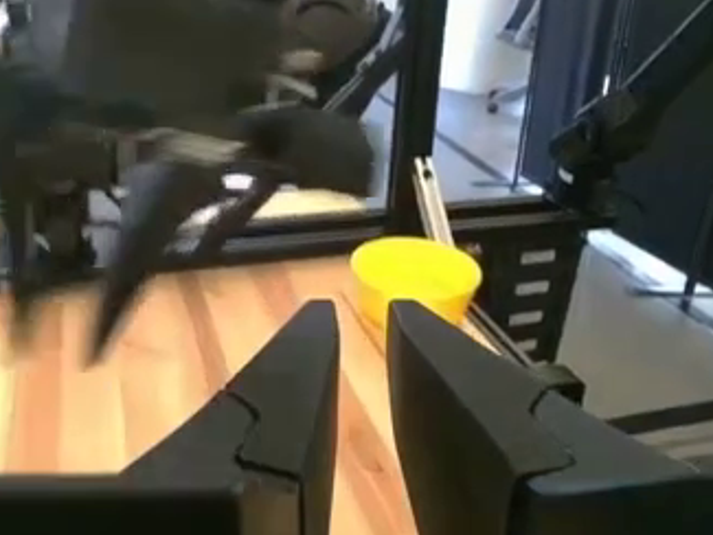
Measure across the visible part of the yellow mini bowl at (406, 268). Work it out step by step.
True size ≈ 11.9 cm
Opposite edges: (358, 298), (479, 267)
Size in the image = sqrt((479 - 358)^2 + (298 - 267)^2) = 125 px
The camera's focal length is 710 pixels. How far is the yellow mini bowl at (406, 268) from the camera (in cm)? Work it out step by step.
Depth = focal length * true size / size in the image = 710 * 11.9 / 125 = 67.6 cm
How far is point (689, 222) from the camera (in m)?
2.591
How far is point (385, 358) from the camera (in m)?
0.610
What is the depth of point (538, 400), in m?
0.072
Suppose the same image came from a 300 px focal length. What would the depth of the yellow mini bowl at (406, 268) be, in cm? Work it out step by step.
Depth = focal length * true size / size in the image = 300 * 11.9 / 125 = 28.6 cm
